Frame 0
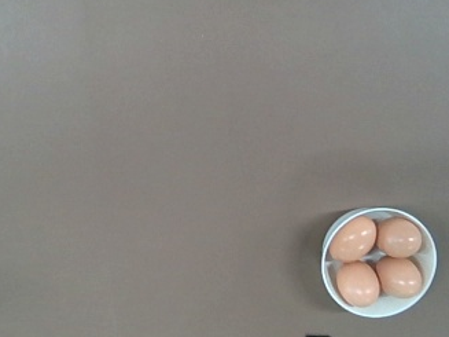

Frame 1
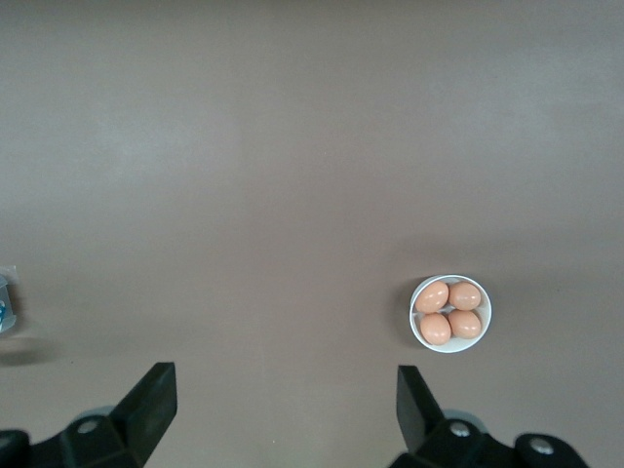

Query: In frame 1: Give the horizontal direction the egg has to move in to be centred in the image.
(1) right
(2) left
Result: 2
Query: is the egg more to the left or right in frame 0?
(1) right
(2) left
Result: 1
